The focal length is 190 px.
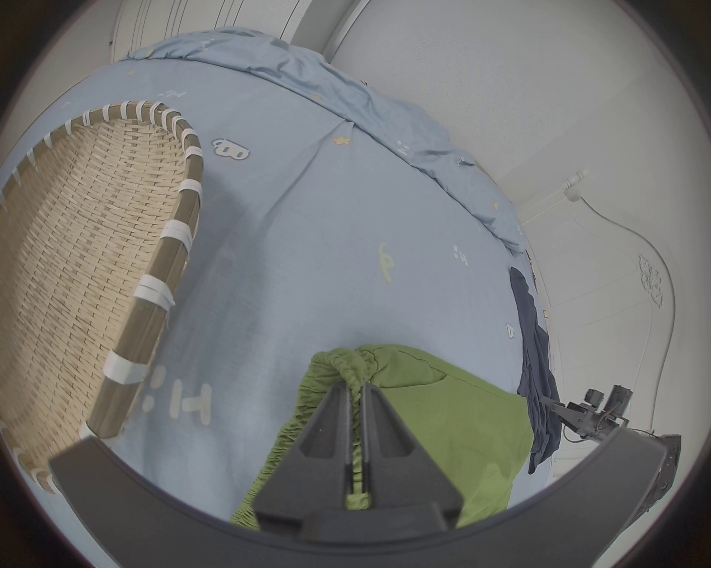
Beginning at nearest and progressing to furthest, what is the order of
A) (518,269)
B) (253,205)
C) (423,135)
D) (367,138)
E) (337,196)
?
(253,205) → (337,196) → (367,138) → (423,135) → (518,269)

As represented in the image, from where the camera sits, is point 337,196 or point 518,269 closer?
point 337,196

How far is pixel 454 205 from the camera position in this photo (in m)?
0.44

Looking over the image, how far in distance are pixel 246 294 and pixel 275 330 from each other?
0.116 ft

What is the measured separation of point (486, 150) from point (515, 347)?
1.48 metres

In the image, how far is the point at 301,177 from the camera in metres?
0.21

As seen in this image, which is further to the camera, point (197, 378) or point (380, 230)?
point (380, 230)

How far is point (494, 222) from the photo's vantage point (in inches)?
20.46

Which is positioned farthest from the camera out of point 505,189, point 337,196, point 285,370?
point 505,189

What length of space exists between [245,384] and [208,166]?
0.698ft

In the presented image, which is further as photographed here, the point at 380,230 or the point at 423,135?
the point at 423,135

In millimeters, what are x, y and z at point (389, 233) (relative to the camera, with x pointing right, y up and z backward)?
(44, 68, -249)

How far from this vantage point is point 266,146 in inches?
7.91

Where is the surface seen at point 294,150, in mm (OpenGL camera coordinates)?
(-83, 181, -221)

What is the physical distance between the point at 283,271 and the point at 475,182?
616mm

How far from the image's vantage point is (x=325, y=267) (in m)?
0.18

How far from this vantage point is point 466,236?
40.0 centimetres

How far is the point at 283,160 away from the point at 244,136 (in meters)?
0.07

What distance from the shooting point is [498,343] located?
0.31 metres

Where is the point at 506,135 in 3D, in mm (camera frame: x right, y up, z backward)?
(1082, 1076, -930)

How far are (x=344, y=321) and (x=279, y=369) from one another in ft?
0.23

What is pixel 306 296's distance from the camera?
16.1cm

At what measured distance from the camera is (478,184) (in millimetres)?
490
